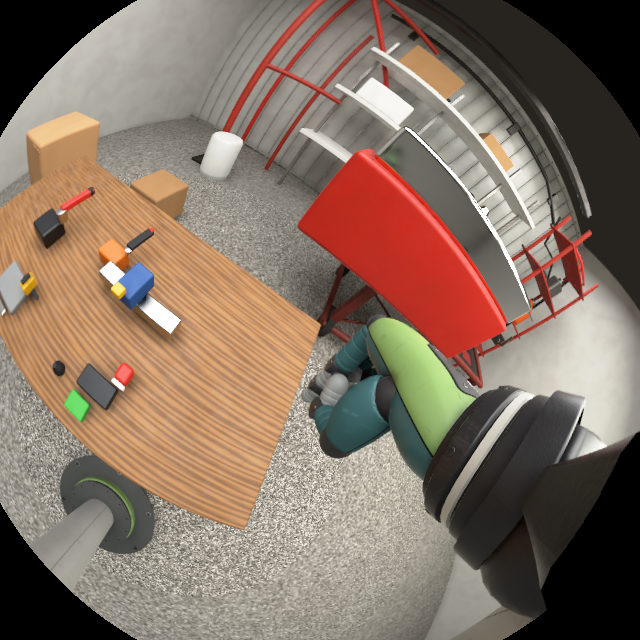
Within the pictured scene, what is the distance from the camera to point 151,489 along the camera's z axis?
277 millimetres

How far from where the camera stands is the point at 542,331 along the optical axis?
227.3cm

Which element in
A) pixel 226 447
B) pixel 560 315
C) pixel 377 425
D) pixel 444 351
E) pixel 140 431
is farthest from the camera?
pixel 560 315

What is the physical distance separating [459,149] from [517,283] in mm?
2553

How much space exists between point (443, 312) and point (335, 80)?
325.0 cm

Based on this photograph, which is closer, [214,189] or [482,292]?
[482,292]

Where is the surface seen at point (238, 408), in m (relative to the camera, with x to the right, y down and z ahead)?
(-0.203, 0.220, 0.498)

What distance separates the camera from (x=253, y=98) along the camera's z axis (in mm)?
2042

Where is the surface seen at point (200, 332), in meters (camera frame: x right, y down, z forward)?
(-0.315, 0.033, 0.527)

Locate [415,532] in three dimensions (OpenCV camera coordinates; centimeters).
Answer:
(91.1, 202.8, 128.0)

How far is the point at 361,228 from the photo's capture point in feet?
2.95

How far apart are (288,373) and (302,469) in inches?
36.78

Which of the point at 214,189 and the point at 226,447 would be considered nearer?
the point at 226,447

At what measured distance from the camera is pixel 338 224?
3.003ft

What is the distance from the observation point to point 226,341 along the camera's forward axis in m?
0.56

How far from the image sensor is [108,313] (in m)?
0.38

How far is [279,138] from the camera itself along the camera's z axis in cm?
252.4

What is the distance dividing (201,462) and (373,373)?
1.528 ft

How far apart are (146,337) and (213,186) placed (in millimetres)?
2113

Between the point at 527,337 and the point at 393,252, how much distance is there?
349.8 cm

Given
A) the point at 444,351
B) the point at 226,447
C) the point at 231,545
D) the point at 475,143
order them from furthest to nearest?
the point at 475,143, the point at 444,351, the point at 231,545, the point at 226,447

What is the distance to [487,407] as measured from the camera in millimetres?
51

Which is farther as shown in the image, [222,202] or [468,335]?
[222,202]
